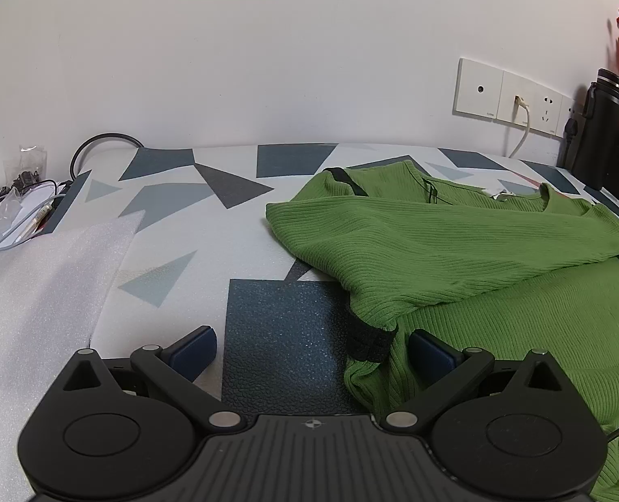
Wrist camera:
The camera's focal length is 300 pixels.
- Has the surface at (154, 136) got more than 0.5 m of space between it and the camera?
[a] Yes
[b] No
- [b] No
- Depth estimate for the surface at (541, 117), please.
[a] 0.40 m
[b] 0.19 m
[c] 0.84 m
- [a] 0.40 m
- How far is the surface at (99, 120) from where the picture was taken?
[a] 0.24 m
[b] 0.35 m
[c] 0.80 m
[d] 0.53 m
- [b] 0.35 m
